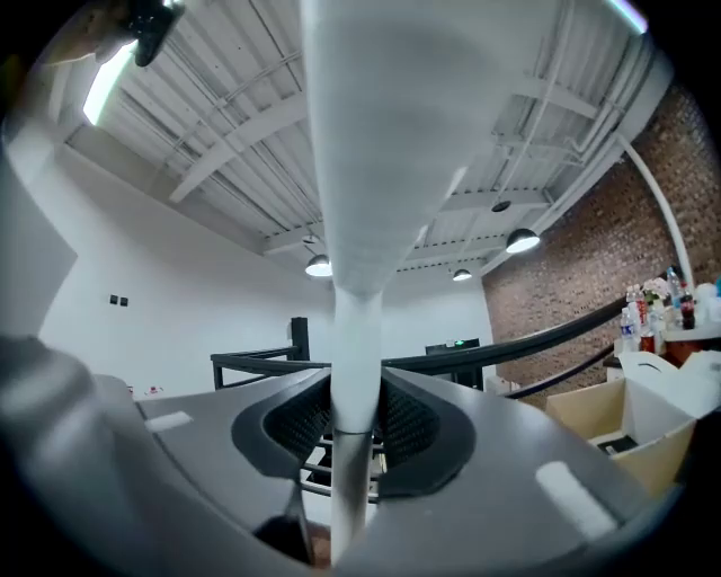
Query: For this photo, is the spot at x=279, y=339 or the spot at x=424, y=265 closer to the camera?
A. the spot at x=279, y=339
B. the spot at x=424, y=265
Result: A
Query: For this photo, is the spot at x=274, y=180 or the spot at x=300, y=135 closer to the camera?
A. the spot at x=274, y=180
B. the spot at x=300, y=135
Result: B
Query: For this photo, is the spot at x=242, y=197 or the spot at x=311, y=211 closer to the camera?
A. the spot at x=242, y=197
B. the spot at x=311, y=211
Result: A
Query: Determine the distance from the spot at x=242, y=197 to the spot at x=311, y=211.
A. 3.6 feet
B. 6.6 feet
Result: A
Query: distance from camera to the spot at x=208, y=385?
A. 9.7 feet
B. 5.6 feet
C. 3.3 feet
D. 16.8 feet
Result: B
